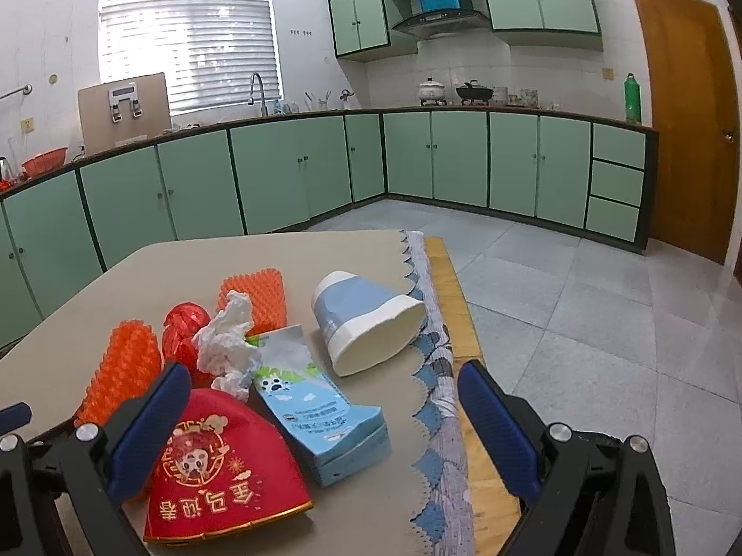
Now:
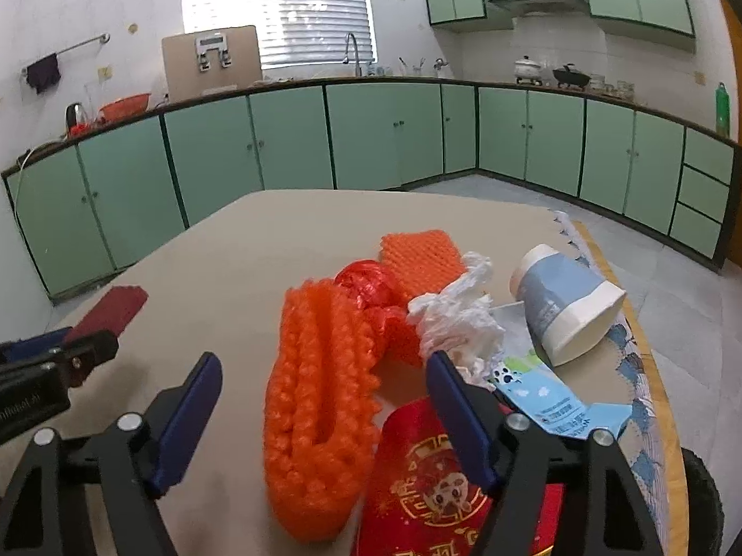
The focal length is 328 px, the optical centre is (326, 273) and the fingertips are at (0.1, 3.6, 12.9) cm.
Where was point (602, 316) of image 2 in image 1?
[377, 329]
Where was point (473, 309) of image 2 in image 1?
[225, 333]
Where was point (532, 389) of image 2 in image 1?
[297, 395]
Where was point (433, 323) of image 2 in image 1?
[200, 346]
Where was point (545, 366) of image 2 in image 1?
[322, 376]
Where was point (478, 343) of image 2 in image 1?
[236, 359]
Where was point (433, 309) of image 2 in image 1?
[200, 336]
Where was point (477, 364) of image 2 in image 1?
[229, 375]
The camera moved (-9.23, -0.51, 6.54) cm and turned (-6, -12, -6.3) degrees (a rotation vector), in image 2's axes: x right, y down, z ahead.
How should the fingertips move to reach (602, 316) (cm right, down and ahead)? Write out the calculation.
Match in image 1: (377, 329)
Lens distortion: too large to triangulate
Depth by eye ≈ 15.3 cm
Right of the camera ≈ 17.7 cm
Down from the camera ≈ 2.7 cm
Offset = (right, down, depth) - fingertips = (17.7, 2.7, 15.3) - (0.1, 3.6, 12.9) = (17.6, -0.9, 2.4) cm
Between the fingers? no
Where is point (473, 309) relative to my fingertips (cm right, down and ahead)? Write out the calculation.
Match in image 1: (225, 333)
Lens distortion: too large to triangulate
Depth by eye ≈ 14.2 cm
Right of the camera ≈ 6.9 cm
Down from the camera ≈ 1.7 cm
Offset = (right, down, depth) - fingertips = (6.9, 1.7, 14.2) - (0.1, 3.6, 12.9) = (6.8, -1.9, 1.3) cm
Between the fingers? no
